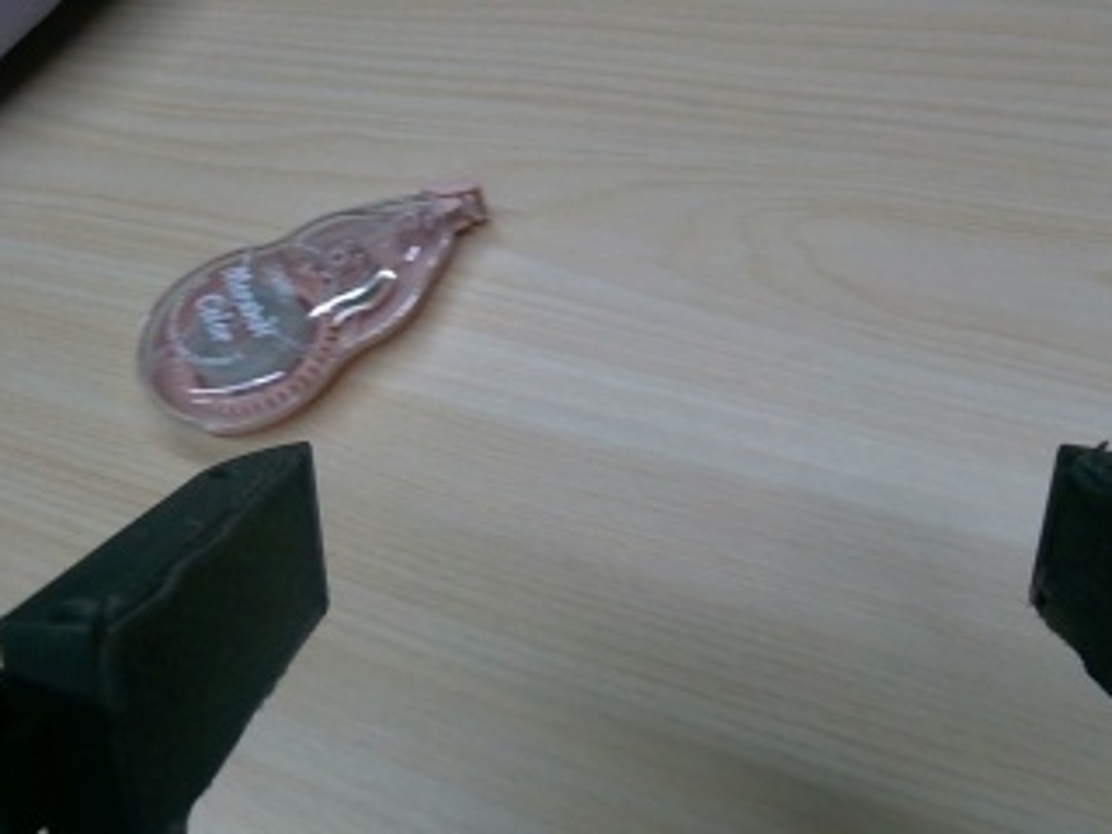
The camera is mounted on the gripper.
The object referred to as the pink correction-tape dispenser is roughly 0.076 m long.
